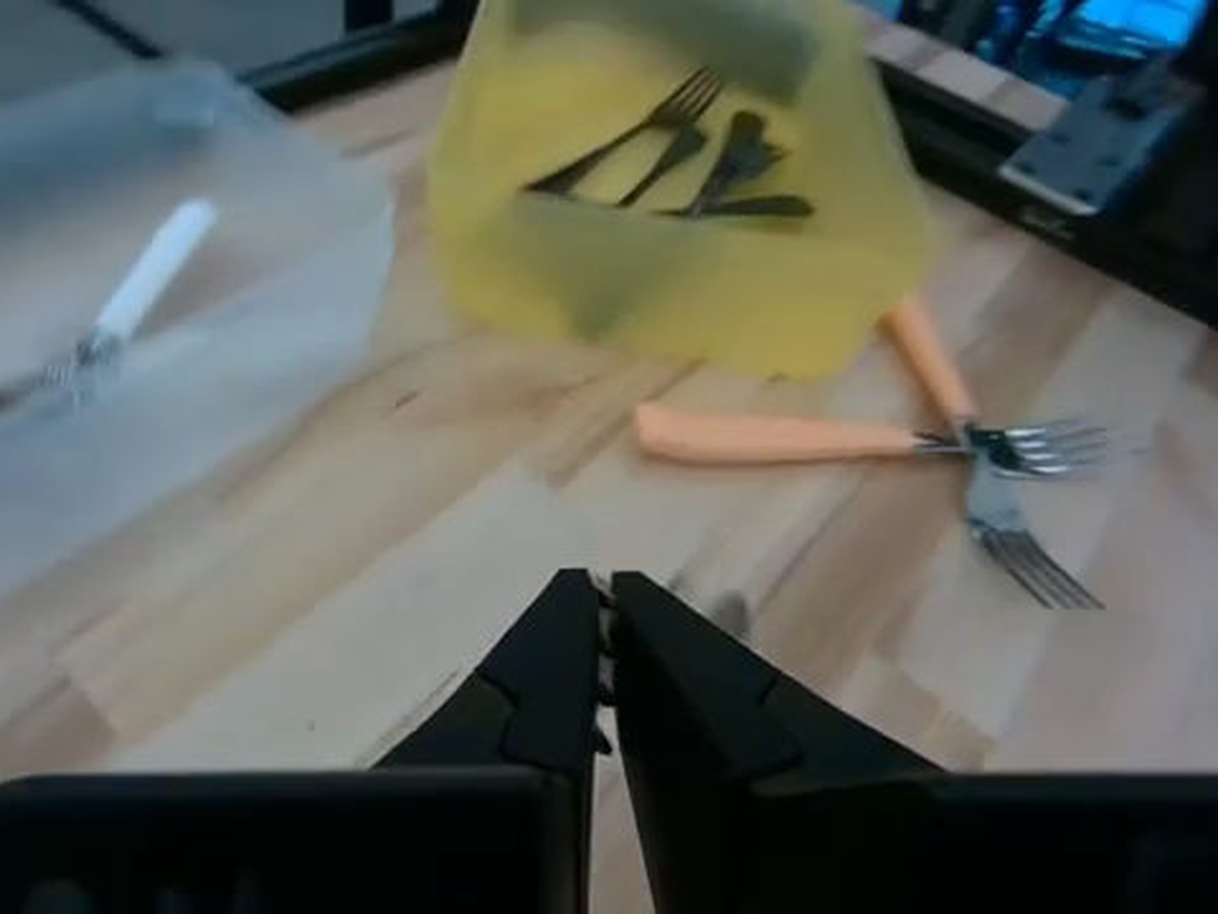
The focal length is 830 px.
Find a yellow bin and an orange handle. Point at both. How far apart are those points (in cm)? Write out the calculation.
Yellow bin: at (757, 293), depth: about 30.3 cm
Orange handle: at (683, 435), depth: about 29.5 cm
Difference across the image: about 6.0 cm
Depth difference = 30.3 - 29.5 = 0.8 cm
Distance = sqrt(difference across the image^2 + depth difference^2) = sqrt(6.0^2 + 0.8^2) = 6.1 cm
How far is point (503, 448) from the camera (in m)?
0.294
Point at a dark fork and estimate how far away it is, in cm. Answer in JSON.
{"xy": [678, 112], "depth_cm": 45.5}
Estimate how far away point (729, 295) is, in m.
0.306
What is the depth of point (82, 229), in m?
0.307
